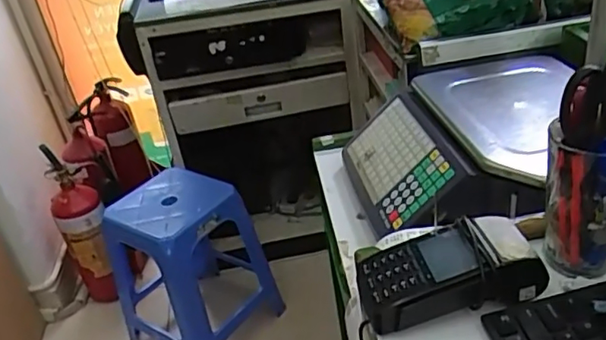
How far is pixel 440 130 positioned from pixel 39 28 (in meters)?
1.91

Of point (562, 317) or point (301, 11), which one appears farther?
point (301, 11)

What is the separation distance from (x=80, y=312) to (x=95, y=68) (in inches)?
34.93

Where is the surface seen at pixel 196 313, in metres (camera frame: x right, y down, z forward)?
(-0.285, 0.385, 1.573)

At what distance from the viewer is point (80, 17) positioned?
2.13 meters

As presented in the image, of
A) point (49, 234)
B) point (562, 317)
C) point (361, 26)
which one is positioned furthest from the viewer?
point (49, 234)

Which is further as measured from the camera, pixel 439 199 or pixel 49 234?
pixel 49 234

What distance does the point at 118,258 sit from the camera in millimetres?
1661

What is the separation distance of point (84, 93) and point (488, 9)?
169.5 cm

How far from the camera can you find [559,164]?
473 mm

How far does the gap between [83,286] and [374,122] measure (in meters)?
1.29

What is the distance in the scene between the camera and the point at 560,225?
1.658 ft

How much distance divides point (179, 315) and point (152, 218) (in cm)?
25.2

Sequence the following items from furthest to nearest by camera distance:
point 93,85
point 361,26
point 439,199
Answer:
point 93,85 → point 361,26 → point 439,199

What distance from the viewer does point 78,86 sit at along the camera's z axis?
225.2 centimetres

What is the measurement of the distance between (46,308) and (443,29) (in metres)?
1.50

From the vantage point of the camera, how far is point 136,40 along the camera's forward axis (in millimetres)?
1646

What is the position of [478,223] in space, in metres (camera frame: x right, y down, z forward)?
(0.163, 0.049, 0.520)

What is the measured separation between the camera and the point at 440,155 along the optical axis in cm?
76.8

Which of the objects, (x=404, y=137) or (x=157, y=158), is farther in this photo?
(x=157, y=158)

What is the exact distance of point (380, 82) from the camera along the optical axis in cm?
142.0

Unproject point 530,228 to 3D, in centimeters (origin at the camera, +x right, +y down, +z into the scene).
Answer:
(23.0, 5.9, 56.5)

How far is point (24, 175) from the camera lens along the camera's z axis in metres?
1.76
